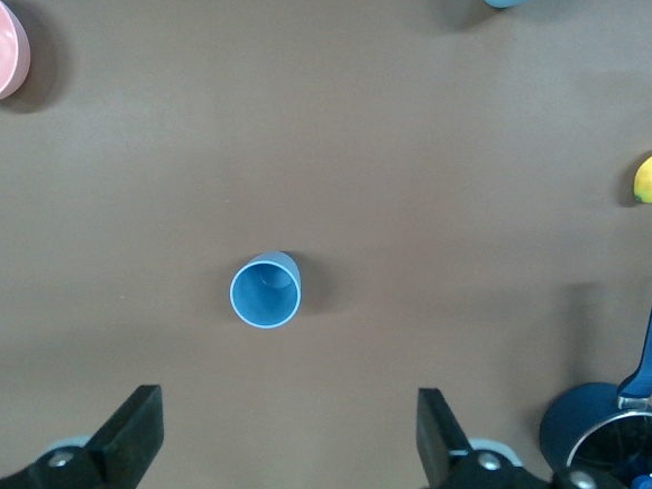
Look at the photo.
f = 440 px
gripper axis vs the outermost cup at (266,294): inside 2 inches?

No.

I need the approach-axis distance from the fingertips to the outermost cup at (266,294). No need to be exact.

40 centimetres.

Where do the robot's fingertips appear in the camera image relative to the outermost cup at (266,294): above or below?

Below.

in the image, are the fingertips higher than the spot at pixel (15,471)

Yes.

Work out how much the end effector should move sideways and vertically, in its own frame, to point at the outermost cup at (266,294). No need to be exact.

6 centimetres left, 6 centimetres down.

